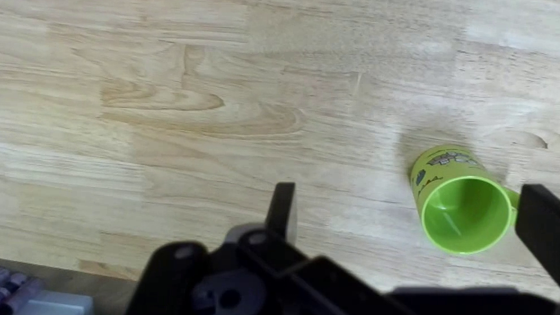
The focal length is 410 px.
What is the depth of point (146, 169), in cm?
50.8
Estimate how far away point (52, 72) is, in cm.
47.6
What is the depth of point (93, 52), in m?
0.466
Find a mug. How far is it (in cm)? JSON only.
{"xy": [448, 180], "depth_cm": 38.9}
